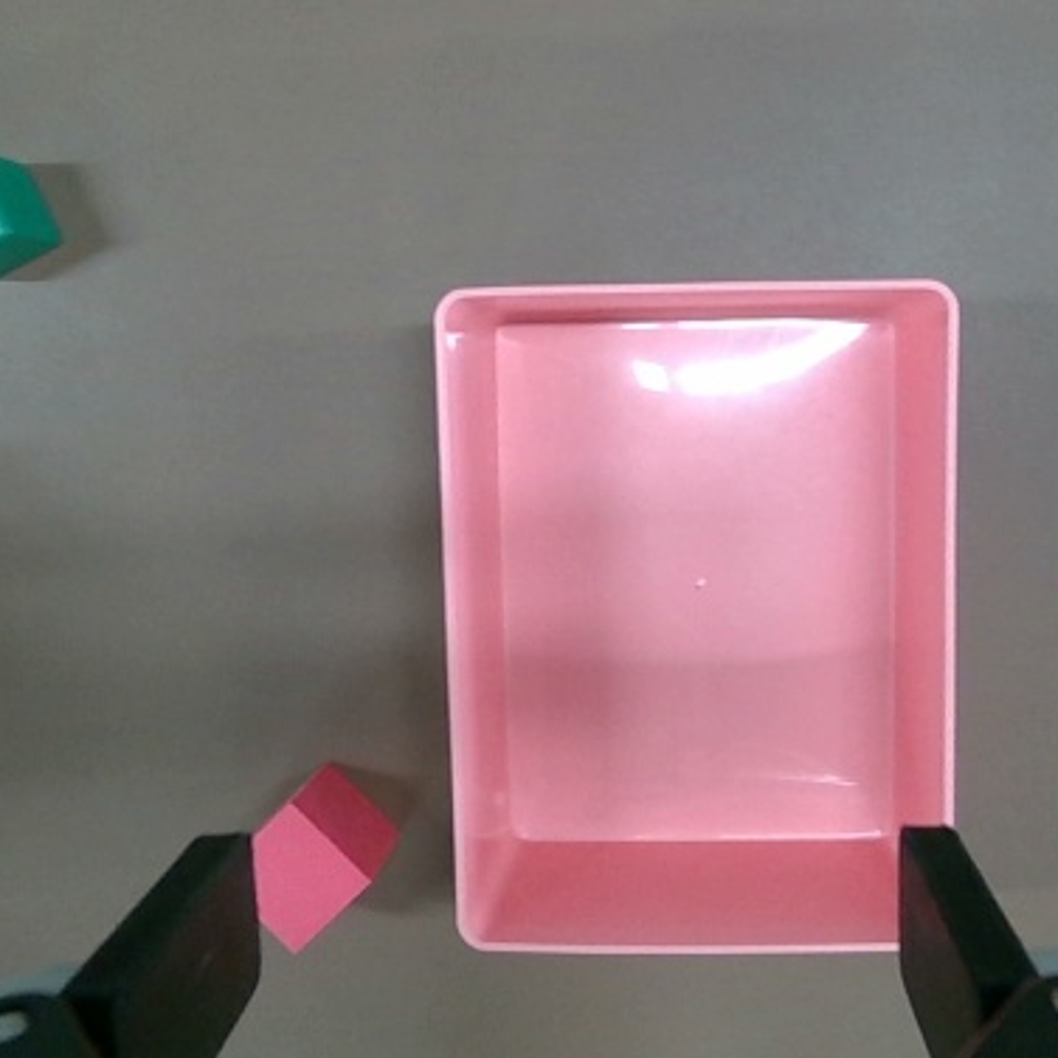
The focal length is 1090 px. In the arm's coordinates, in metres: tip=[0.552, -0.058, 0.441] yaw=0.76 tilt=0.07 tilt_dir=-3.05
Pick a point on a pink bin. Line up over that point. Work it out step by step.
Pink bin: pixel (702, 617)
Going straight down, the gripper lands at: (670, 503)
Error right in the image ≈ 0.018 m
Error up in the image ≈ -0.064 m
Image right, in the arm's axes = (cos(yaw), sin(yaw)) = (cos(0.76), sin(0.76)) = (0.725, 0.689)
Image up, in the arm's axes = (-sin(yaw), cos(yaw)) = (-0.689, 0.725)
Move = error right × image right + error up × image up = 0.018 × (0.725, 0.689) + (-0.064) × (-0.689, 0.725) = (0.057, -0.034) m
Goal = tip + move = (0.552, -0.058) + (0.057, -0.034) = (0.609, -0.092) m
Distance to move = √(0.057² + (-0.034)²) = 0.066 m
Lined up before moving (within 0.02 m)? 0.066 ≥ 0.02, so no
